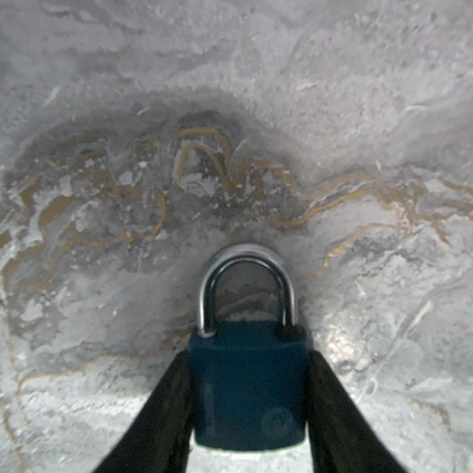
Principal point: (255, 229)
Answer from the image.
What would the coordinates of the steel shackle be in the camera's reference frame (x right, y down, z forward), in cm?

(-0.4, 1.1, 8.7)

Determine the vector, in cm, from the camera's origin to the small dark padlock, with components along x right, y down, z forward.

(-0.1, 4.0, 8.2)

